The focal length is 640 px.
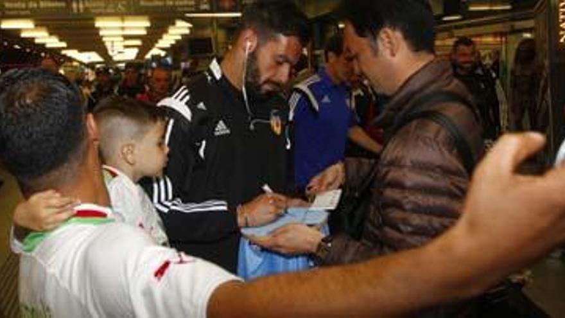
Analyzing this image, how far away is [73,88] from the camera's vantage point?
4.46 ft

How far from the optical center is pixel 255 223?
97.0 inches

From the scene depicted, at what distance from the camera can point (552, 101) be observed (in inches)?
204

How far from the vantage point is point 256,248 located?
2459 mm

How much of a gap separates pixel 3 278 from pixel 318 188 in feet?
12.9

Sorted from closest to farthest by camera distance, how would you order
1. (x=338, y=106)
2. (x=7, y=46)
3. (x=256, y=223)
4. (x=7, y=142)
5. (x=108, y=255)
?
(x=108, y=255) → (x=7, y=142) → (x=256, y=223) → (x=338, y=106) → (x=7, y=46)

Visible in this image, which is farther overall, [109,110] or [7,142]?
[109,110]

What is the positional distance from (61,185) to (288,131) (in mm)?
1764

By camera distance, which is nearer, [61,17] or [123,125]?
[123,125]

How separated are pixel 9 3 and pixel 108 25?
678cm

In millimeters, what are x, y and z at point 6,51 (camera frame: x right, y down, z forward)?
(-14030, -5488, 32531)

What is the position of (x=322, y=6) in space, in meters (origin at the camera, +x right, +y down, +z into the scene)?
(1.13, -4.29, 17.97)

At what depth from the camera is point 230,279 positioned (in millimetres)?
933

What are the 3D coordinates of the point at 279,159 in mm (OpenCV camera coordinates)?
(-13, 3, 2859)

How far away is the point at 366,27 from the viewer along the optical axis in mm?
2094

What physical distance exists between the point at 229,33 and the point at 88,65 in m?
43.5

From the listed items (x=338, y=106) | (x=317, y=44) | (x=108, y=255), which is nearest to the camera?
(x=108, y=255)

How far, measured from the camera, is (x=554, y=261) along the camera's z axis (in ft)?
18.2

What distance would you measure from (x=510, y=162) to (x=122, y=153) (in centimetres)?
209

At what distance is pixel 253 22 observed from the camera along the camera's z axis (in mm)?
2857

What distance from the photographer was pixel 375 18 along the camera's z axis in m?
2.07

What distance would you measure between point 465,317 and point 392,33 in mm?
915

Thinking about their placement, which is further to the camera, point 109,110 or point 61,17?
point 61,17
